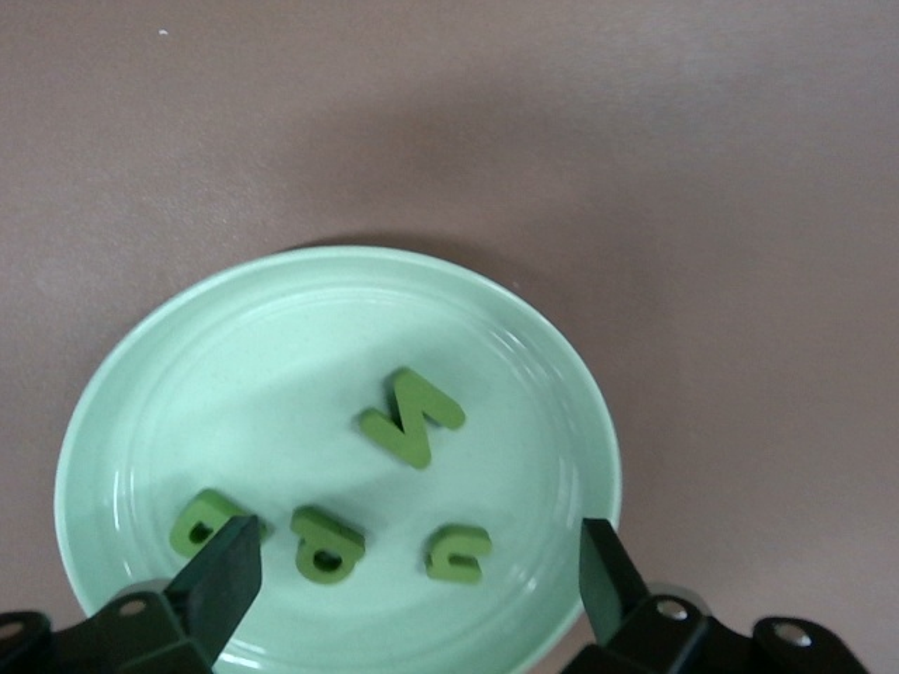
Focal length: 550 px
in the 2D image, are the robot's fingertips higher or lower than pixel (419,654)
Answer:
higher
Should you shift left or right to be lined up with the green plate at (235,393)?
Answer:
left
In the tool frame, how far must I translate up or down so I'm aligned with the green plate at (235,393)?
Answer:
up: 4.0 cm
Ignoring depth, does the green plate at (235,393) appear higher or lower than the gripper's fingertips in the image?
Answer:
higher
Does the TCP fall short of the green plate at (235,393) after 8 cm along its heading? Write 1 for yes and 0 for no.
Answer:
0
